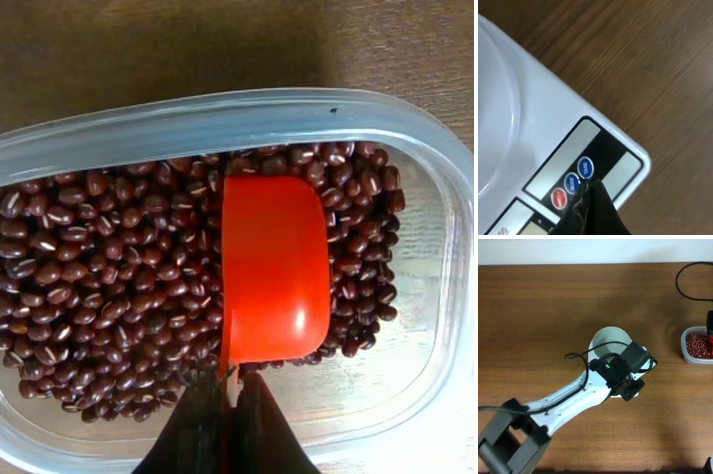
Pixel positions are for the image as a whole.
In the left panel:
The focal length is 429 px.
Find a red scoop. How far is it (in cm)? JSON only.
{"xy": [274, 269], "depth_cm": 11.3}
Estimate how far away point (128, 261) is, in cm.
13.2
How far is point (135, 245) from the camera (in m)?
0.13
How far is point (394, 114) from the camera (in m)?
0.10
